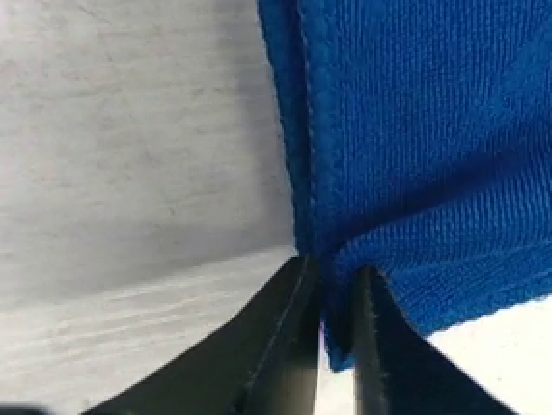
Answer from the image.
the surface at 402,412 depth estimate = 0.077 m.
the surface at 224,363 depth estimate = 0.094 m.
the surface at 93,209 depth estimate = 0.146 m.
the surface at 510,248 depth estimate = 0.159 m.
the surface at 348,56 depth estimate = 0.133 m.
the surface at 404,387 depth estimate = 0.084 m.
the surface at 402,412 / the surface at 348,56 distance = 0.073 m.
